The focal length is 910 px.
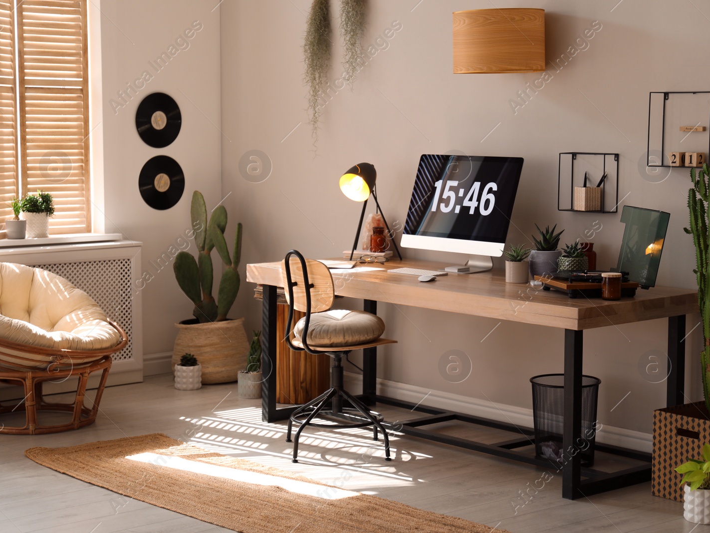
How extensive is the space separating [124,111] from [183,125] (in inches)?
16.4

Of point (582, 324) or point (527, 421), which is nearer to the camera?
point (582, 324)

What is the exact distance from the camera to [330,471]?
3.71 m

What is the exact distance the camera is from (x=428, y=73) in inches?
179

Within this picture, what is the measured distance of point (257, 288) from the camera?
4.87m

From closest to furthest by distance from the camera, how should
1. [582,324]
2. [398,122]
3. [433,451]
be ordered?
[582,324] < [433,451] < [398,122]

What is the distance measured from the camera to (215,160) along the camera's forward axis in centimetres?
584

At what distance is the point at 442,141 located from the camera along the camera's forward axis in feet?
14.8

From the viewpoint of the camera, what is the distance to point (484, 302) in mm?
3492

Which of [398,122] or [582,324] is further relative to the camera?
[398,122]

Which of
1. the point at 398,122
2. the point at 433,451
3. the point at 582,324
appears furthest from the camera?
the point at 398,122

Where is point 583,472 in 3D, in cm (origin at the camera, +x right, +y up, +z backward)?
(89, -80, -353)

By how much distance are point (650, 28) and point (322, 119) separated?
6.59 ft

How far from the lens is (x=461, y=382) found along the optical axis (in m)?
4.55

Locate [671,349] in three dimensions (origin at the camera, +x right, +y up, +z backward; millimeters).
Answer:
(1270, -334, -3632)

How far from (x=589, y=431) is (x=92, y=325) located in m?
2.38

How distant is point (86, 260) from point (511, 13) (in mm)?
2714

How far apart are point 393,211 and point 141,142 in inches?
66.6

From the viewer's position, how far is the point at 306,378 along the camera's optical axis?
481 cm

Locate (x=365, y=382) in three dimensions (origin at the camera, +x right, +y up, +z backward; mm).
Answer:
(57, -628, -4898)

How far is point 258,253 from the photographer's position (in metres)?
5.70

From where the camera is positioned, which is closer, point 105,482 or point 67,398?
point 105,482

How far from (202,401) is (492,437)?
1624 millimetres
